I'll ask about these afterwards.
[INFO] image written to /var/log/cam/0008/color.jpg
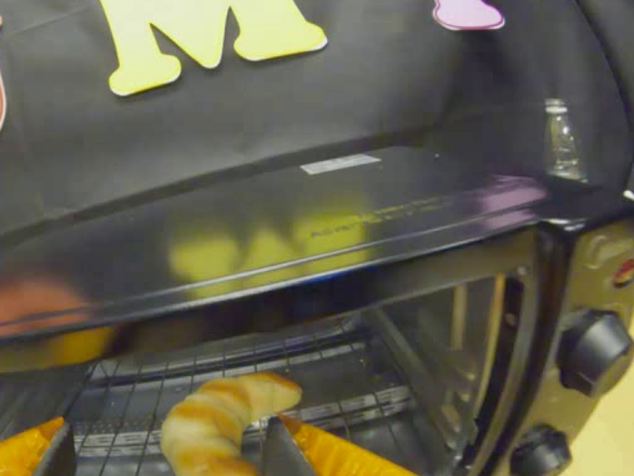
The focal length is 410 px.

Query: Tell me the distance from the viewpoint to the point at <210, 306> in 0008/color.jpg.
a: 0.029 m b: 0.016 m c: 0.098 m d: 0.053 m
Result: c
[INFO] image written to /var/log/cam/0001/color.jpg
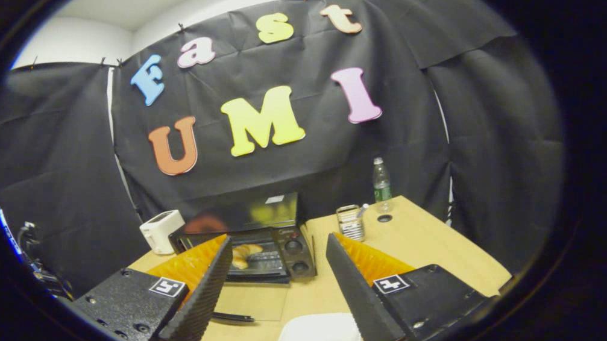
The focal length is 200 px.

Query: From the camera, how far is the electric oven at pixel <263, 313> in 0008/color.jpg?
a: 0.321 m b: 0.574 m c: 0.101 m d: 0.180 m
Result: c
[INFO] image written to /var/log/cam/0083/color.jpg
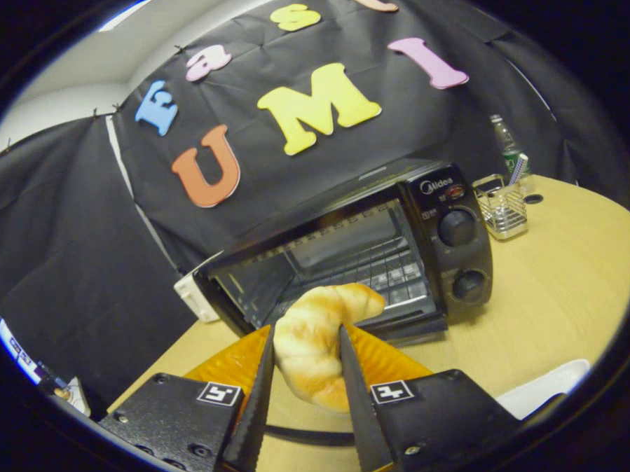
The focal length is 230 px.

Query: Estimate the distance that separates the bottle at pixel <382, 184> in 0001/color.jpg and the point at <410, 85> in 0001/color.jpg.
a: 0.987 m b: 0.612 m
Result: b
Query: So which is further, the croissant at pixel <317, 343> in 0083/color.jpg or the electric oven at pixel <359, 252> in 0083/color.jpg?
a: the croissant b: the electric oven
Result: b
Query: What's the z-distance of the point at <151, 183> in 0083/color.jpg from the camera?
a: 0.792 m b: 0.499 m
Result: a
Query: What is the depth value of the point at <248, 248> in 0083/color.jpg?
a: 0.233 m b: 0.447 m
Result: a
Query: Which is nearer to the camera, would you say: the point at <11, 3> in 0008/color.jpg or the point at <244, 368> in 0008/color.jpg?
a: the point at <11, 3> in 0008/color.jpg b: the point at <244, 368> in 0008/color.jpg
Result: b
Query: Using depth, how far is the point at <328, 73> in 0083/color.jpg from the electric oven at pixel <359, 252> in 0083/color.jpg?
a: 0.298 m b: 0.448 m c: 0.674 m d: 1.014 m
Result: c
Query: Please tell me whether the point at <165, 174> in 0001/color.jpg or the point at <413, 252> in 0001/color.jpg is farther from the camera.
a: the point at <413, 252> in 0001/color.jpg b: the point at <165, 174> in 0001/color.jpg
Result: b
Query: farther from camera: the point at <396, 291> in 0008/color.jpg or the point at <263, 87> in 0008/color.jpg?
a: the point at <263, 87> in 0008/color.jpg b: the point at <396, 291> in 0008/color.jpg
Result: a
